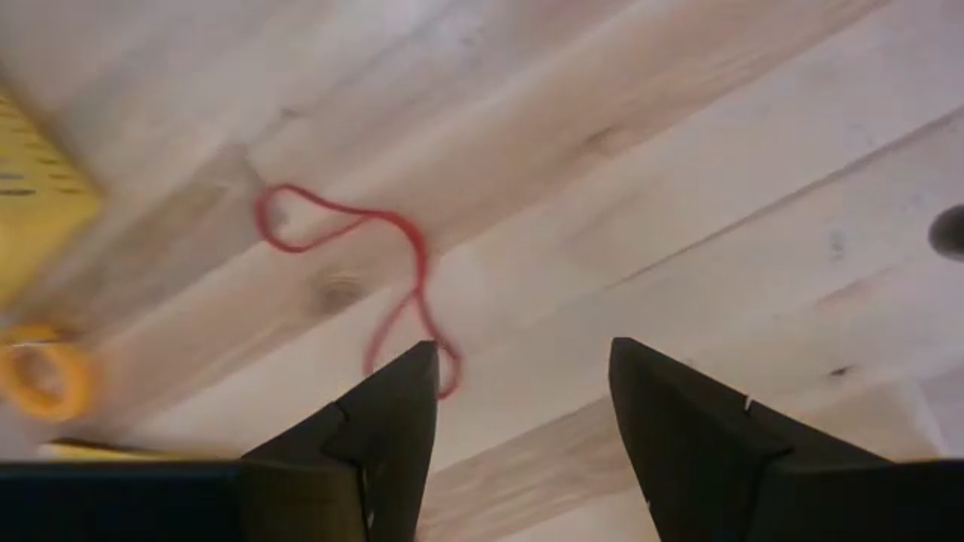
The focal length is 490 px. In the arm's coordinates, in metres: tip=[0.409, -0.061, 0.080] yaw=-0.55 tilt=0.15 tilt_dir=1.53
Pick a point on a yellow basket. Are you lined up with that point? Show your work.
Yellow basket: pixel (48, 196)
Where the gripper would land: (527, 274)
Offset right in the picture ~ -0.177 m
Offset up in the picture ~ 0.033 m
Picture right, in the arm's axes = (cos(yaw), sin(yaw)) = (cos(-0.55), sin(-0.55)) = (0.853, -0.523)
Picture up, in the arm's axes = (-sin(yaw), cos(yaw)) = (0.523, 0.853)
Move = offset right * picture right + offset up * picture up = -0.177 * (0.853, -0.523) + 0.033 * (0.523, 0.853) = (-0.134, 0.121) m
New position = tip + move = (0.409, -0.061) + (-0.134, 0.121) = (0.275, 0.060) m
Distance to move = sqrt((-0.134)**2 + 0.121**2) = 0.181 m
Lined up (within 0.02 m)? 0.181 >= 0.02, so no
